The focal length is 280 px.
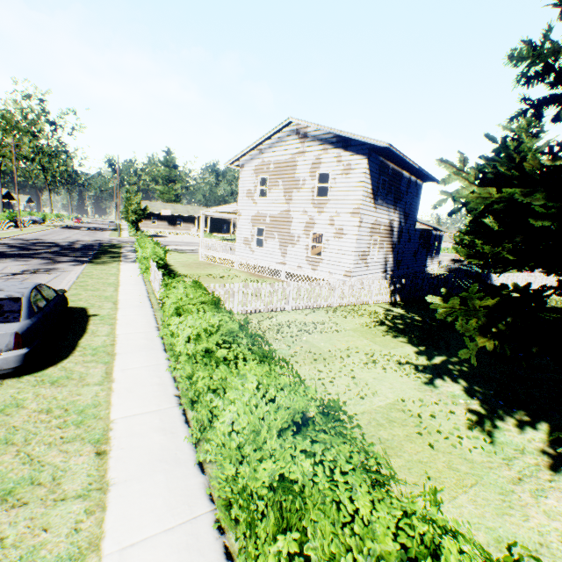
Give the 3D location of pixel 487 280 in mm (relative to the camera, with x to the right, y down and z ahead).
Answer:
(14615, -31, 19859)

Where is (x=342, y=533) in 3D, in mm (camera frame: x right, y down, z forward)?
(398, 1646, 1832)

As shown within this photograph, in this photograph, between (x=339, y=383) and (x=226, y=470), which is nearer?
(x=226, y=470)

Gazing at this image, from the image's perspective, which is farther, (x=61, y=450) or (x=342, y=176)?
(x=342, y=176)

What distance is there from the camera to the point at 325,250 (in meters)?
16.9

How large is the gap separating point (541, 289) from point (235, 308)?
29.0 feet

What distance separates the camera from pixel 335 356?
321 inches

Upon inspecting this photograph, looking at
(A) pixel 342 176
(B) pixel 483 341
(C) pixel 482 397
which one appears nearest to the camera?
(B) pixel 483 341

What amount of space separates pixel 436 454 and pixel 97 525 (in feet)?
16.3

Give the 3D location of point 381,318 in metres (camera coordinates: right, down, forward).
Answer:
(4.43, 1.64, 12.38)

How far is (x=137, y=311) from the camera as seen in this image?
10.3 meters

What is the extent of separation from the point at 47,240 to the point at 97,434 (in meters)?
36.5

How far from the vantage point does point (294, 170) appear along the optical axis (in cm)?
1791

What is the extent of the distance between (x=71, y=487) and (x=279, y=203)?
17.5m

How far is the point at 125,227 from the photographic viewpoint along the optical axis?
74.8 metres

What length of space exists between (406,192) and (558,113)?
16766mm

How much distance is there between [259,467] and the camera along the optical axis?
2.12 m

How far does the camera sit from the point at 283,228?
19.0 meters

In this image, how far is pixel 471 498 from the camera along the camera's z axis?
3.99 metres

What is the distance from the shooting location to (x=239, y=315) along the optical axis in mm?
11109

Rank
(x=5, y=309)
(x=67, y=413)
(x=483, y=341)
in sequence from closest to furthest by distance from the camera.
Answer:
(x=67, y=413)
(x=483, y=341)
(x=5, y=309)

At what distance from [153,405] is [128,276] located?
12.9m

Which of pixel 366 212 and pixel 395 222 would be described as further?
pixel 395 222
